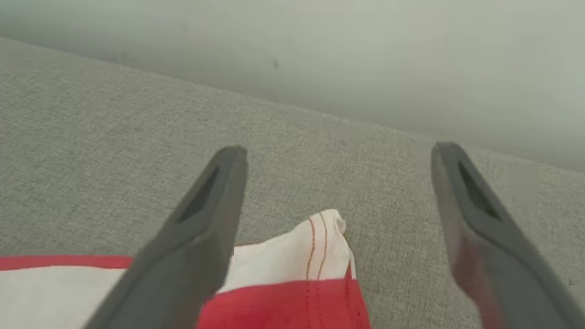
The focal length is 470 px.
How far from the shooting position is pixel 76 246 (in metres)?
0.239

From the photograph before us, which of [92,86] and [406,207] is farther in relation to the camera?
[92,86]

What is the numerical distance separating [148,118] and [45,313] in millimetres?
128

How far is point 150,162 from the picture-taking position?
0.902ft

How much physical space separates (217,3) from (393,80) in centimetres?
17.0

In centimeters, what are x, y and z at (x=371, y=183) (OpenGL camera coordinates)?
(4.5, -1.1, -25.4)

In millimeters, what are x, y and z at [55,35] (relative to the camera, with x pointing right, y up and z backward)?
(-254, 141, -531)

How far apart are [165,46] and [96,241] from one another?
0.287 m

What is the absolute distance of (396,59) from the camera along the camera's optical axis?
1.263 feet

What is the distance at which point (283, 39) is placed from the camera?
417mm

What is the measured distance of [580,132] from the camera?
0.365 m

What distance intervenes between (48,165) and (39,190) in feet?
0.059

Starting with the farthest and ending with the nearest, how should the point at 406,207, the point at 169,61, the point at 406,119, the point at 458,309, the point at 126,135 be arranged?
the point at 169,61 > the point at 406,119 > the point at 126,135 > the point at 406,207 > the point at 458,309

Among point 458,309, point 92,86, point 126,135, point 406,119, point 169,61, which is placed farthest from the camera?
point 169,61

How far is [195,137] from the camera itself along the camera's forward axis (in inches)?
11.30

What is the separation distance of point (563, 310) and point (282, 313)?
0.154 metres

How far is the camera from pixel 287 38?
0.415 metres

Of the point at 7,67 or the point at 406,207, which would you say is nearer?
the point at 406,207

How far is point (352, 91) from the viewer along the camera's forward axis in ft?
1.413

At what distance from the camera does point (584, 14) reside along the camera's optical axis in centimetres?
29.4

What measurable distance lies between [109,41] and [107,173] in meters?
0.284

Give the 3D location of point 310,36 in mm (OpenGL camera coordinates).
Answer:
(17, 113, -404)

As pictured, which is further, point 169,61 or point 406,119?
point 169,61
